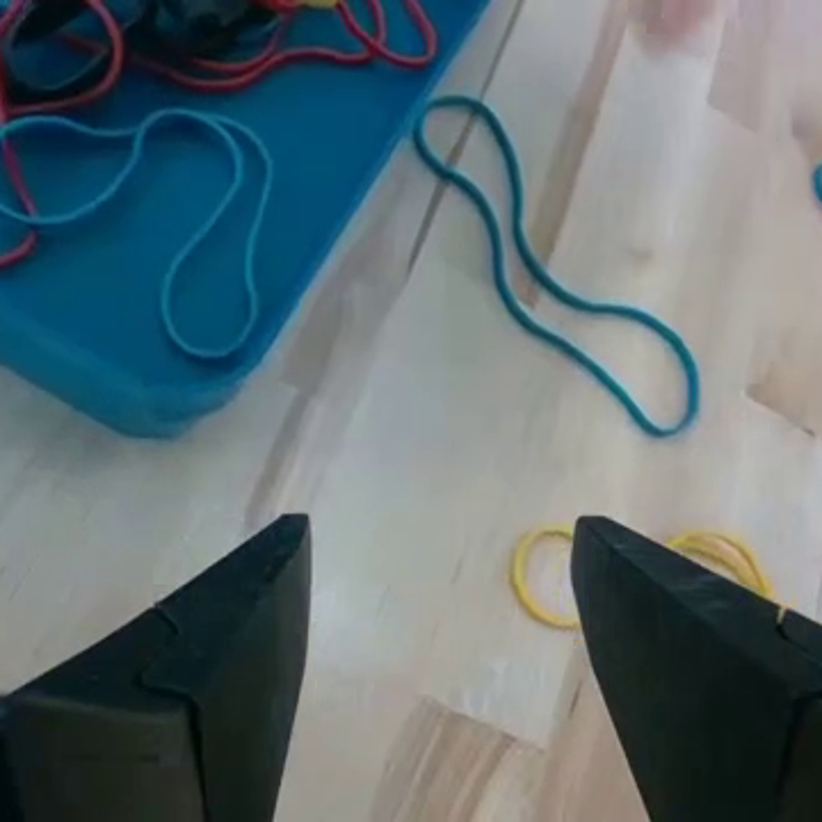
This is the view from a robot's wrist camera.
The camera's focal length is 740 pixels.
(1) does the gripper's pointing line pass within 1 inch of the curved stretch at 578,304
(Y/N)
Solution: N
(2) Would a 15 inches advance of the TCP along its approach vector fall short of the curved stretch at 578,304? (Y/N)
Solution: N
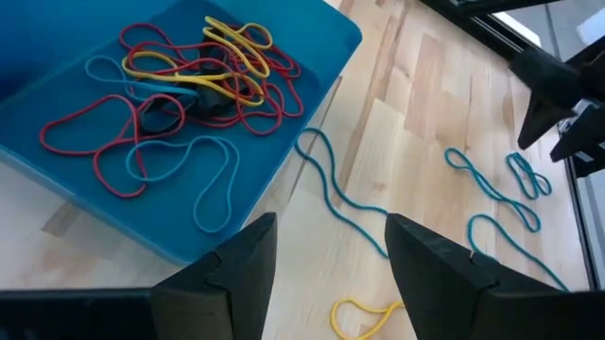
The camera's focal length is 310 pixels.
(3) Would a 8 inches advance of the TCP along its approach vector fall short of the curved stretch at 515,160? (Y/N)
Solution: Y
